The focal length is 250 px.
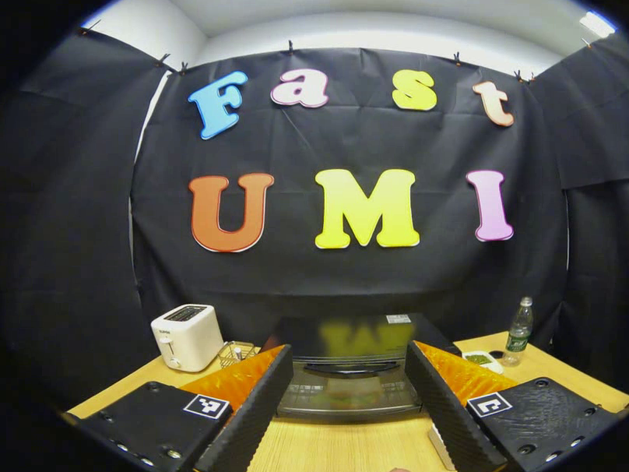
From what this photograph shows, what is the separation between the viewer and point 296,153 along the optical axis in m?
0.768

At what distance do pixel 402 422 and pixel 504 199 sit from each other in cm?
81.9

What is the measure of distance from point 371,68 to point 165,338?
1.194m

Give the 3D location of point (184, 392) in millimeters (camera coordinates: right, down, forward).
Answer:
(-56, 69, 70)

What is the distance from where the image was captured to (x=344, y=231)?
2.443 feet

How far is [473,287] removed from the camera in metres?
0.681

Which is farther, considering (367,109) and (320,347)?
(367,109)

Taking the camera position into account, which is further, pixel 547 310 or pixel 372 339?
pixel 547 310

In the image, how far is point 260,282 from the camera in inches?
29.42

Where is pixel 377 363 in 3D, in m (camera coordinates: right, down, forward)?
(0.081, 0.200, 0.294)

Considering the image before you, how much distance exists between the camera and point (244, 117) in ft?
2.555

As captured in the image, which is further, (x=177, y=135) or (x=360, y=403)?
(x=177, y=135)

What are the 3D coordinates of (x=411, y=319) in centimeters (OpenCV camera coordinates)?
(19.2, 19.4, 45.0)

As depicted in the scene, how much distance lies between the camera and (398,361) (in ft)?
0.959

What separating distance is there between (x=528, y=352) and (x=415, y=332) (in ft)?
1.382

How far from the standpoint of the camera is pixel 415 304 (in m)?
0.701

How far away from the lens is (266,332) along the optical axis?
29.10 inches

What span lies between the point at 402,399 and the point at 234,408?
0.377 meters

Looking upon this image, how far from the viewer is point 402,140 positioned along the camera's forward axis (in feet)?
2.466

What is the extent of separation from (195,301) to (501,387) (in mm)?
872

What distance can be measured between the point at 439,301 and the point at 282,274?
502 mm
